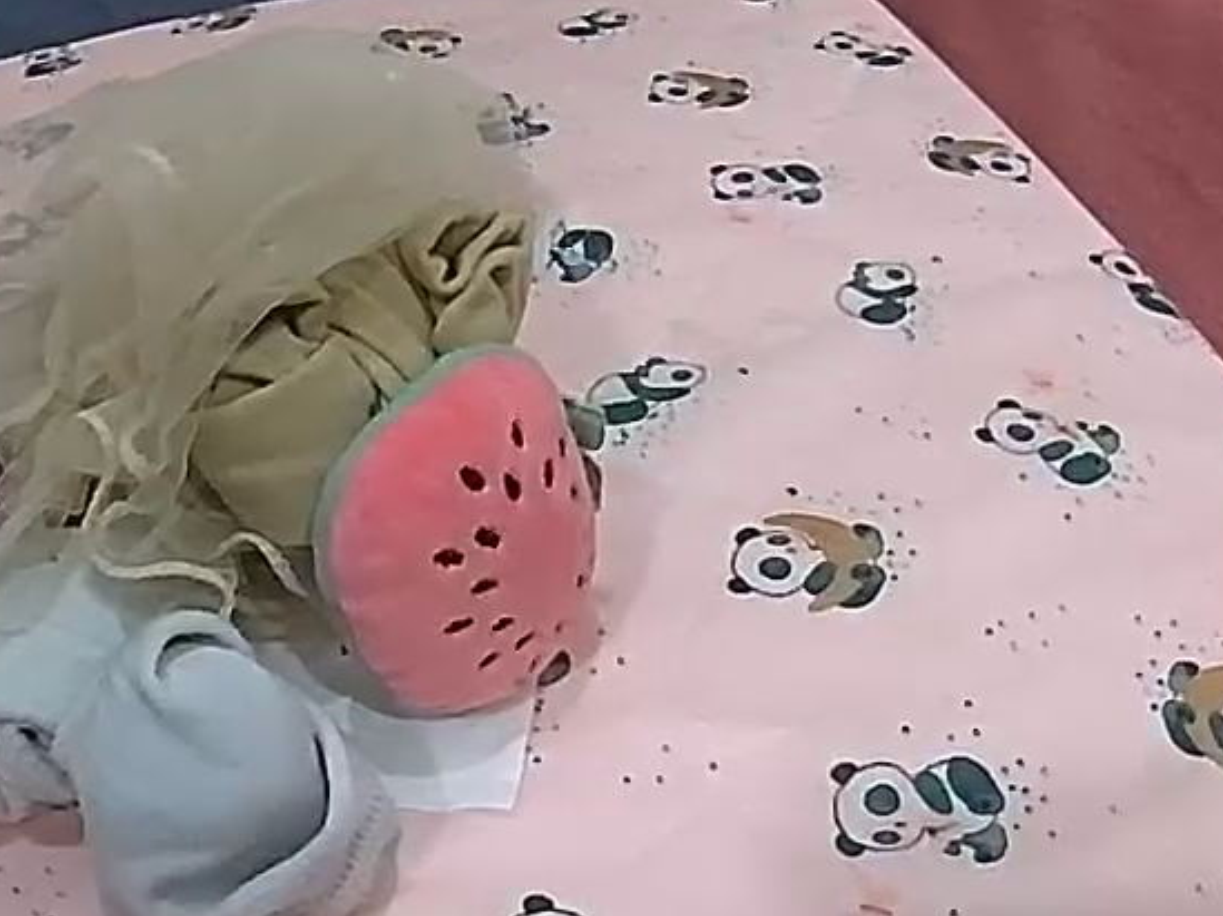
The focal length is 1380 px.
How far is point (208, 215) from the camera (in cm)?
23.5
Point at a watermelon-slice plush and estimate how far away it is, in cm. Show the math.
Position in the image: (453, 542)
Opposite edges: (316, 584), (590, 490)
Size in the image = √((590 − 316)² + (584 − 490)²) = 290 px
Actual size ≈ 5.4 cm
Depth = focal length × actual size / size in the image = 1380 × 5.4 / 290 = 25.7 cm
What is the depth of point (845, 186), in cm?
40.3
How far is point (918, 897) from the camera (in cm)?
23.9
